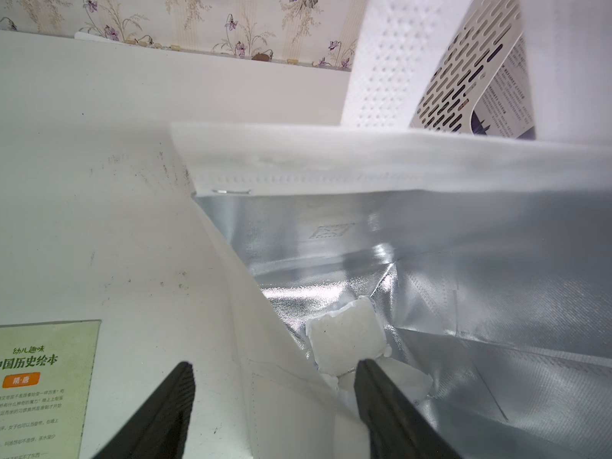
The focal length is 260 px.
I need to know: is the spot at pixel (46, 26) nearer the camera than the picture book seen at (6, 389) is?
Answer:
no
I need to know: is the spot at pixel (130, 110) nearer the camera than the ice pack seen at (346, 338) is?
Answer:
no
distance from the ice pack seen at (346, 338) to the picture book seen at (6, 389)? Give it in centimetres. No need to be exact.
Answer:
35 cm
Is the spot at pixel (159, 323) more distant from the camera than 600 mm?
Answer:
no
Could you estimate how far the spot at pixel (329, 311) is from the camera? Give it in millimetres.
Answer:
335 mm
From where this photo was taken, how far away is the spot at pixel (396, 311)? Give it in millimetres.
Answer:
353 mm
